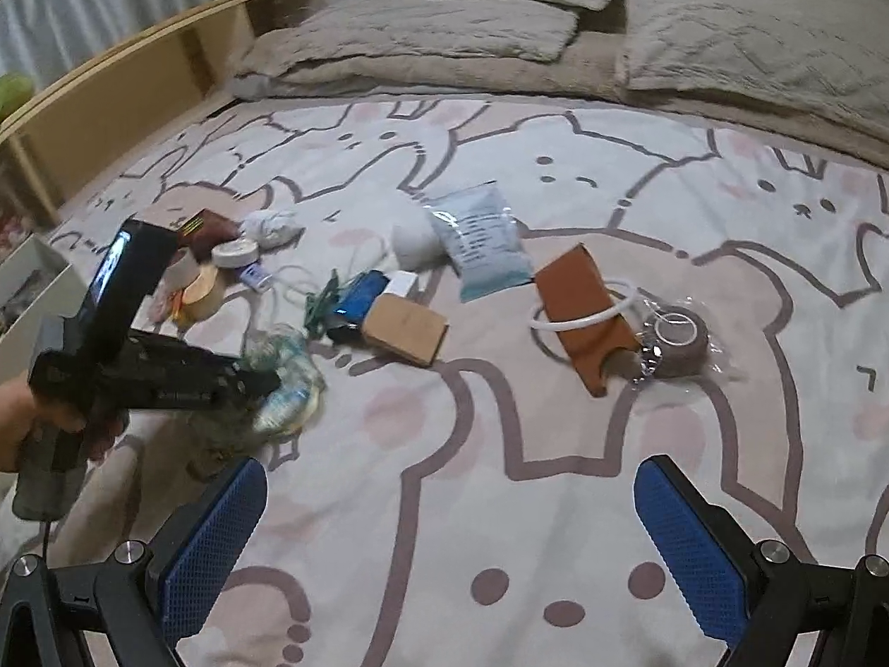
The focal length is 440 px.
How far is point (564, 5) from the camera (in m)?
0.65
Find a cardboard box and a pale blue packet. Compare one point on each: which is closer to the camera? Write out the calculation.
Cardboard box: at (406, 328), depth ≈ 31.5 cm
Pale blue packet: at (481, 243), depth ≈ 35.0 cm
Compare the depths: 31.5 < 35.0
Closer: cardboard box
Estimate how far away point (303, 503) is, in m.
0.24
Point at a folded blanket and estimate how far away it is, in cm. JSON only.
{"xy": [473, 27], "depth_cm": 66.3}
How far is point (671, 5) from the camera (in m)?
0.53
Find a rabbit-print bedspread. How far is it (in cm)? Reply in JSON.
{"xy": [520, 483], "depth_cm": 23.6}
